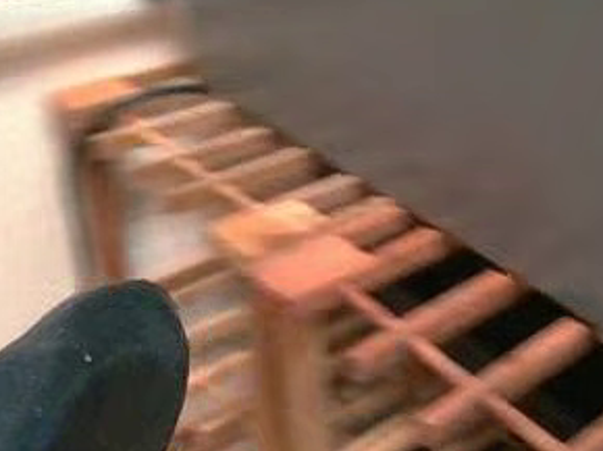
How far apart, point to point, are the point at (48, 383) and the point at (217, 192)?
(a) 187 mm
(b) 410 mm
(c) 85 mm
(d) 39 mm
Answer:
b
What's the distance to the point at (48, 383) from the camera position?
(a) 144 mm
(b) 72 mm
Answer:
b
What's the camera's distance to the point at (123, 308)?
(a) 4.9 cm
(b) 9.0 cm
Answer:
b
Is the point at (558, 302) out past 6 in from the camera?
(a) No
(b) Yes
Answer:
b
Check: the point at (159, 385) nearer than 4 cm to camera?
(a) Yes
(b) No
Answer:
b
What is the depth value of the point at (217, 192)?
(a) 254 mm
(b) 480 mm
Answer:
b
